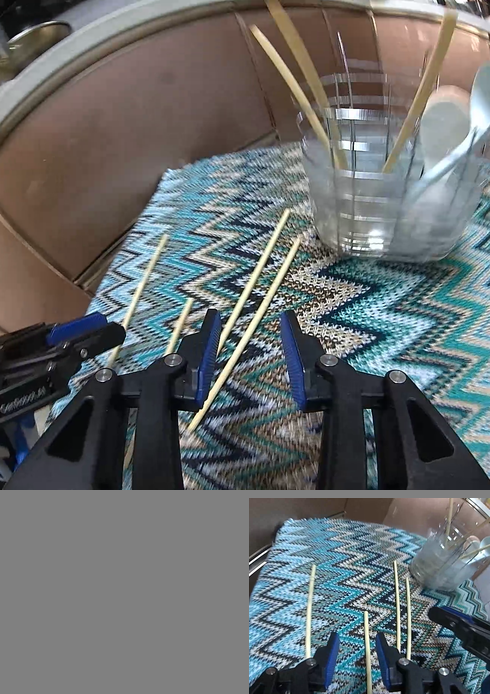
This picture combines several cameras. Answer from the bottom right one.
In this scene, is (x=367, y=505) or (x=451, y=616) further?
(x=367, y=505)

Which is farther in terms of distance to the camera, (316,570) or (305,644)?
(316,570)

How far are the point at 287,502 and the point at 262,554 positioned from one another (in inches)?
5.43

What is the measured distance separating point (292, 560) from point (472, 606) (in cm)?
43.7

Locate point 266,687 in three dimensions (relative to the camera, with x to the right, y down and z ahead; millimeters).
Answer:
(-52, 48, 43)

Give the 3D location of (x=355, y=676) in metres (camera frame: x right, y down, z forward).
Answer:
(-0.015, 0.094, 0.139)

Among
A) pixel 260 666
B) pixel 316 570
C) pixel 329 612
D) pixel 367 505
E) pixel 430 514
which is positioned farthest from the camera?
pixel 430 514

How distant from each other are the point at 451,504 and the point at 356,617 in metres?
0.223

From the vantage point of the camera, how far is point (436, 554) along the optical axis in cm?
20.7

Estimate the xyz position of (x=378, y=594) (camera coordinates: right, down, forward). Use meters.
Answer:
(0.014, -0.003, 0.215)

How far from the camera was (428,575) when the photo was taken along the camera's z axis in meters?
0.240

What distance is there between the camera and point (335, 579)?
0.206 metres

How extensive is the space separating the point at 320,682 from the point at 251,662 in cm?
12.4

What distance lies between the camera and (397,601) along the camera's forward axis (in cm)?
21.4

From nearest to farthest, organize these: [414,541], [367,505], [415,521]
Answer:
[414,541] → [367,505] → [415,521]

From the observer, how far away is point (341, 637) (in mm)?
162

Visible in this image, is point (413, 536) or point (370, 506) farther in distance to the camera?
point (370, 506)

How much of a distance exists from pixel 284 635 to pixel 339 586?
4.14 inches

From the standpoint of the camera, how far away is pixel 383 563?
261 mm

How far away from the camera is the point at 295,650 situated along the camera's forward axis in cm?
13.3

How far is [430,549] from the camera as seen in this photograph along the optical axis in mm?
214

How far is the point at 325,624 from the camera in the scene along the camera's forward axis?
16.3cm

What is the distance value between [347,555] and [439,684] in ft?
0.777
